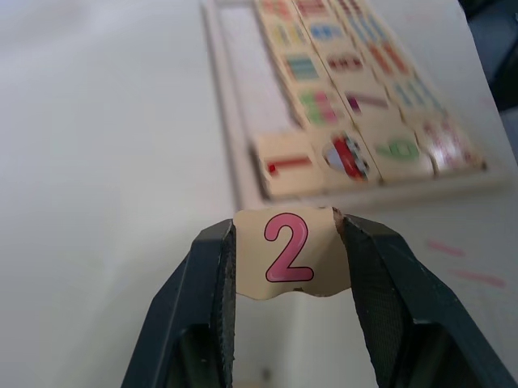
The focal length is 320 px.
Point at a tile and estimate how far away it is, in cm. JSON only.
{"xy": [288, 167], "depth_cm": 14.8}
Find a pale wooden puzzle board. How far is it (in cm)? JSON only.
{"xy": [257, 112], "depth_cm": 17.3}
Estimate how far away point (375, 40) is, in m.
0.215
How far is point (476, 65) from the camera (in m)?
0.211
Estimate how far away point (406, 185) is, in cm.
14.7
